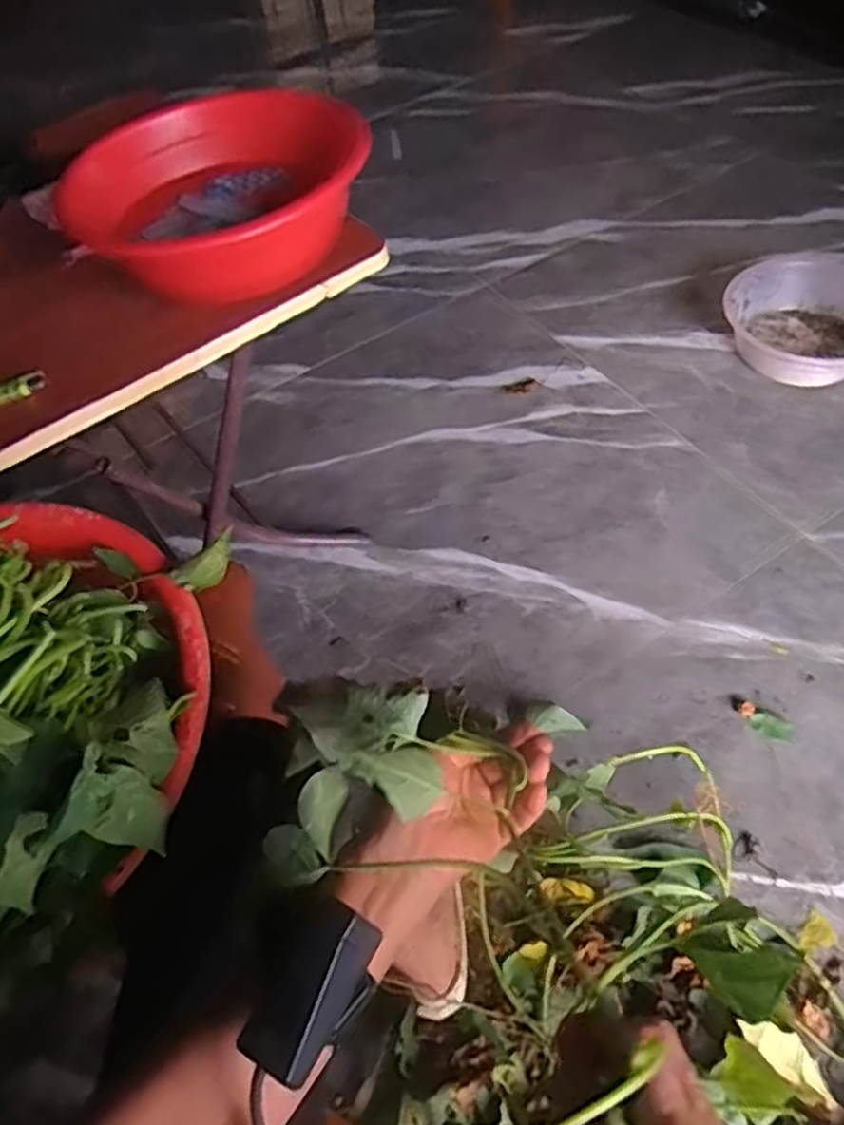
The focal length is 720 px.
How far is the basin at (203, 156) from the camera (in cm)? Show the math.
Opposite edges: (54, 197), (349, 197)
Actual size ≈ 27.5 cm
Size in the image = 349 - 54 = 295 px
Distance = focal length × actual size / size in the image = 720 × 27.5 / 295 = 67.1 cm
